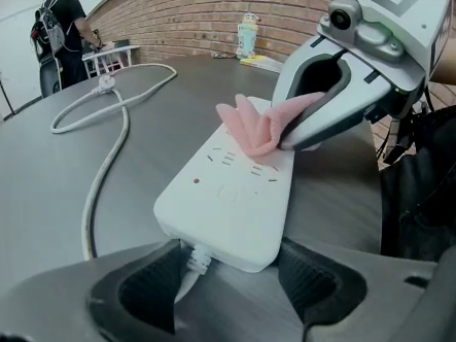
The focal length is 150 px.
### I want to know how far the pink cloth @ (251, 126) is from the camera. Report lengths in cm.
14.2cm.

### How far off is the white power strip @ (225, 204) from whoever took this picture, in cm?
10.0cm.

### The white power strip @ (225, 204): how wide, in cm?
8.1cm.

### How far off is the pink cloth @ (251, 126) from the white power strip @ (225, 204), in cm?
7.9cm.

